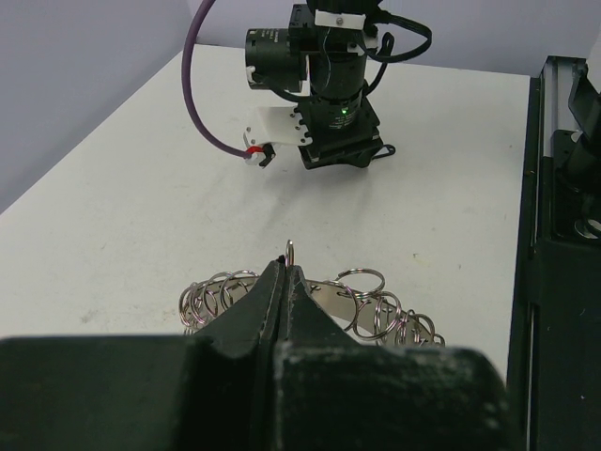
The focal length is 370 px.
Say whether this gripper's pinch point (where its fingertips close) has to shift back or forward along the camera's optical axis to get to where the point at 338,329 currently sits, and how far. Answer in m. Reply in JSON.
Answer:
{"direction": "back", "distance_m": 0.068}

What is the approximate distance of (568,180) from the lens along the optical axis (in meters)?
0.45

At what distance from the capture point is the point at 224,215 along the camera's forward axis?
50.1 centimetres

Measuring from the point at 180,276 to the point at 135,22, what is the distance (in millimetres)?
553

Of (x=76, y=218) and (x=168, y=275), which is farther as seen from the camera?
(x=76, y=218)

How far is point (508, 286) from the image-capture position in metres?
0.40

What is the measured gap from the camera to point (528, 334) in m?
0.37

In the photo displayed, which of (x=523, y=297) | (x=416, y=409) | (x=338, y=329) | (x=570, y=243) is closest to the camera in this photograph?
(x=416, y=409)

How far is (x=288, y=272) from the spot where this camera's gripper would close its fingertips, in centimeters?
1.9

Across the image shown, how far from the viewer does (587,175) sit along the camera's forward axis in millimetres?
431

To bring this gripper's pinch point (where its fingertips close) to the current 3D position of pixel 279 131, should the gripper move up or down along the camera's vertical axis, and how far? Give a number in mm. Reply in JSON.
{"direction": "up", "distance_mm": 128}

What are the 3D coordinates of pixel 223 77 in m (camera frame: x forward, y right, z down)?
(0.724, -0.147, -0.299)

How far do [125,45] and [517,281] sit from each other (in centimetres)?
76.1

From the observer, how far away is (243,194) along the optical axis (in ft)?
1.71

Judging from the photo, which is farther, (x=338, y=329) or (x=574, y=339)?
(x=574, y=339)

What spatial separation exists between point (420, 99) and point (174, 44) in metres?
0.56

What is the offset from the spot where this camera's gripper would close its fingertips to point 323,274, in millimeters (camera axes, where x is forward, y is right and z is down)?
(279, 34, 35)

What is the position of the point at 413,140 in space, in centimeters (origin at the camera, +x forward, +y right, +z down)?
(55.1, 17.2, -13.3)

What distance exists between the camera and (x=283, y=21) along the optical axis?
76.5 cm

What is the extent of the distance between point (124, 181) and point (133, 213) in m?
0.08

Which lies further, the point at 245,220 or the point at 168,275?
the point at 245,220

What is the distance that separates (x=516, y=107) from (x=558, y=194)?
190mm

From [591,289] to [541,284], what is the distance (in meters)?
0.05

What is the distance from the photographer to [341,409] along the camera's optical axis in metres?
0.03

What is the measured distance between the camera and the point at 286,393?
0.103 feet

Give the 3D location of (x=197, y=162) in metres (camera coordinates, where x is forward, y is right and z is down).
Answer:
(0.575, -0.157, -0.105)

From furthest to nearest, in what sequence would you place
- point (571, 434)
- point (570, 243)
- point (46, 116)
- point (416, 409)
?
point (46, 116) > point (570, 243) > point (571, 434) > point (416, 409)
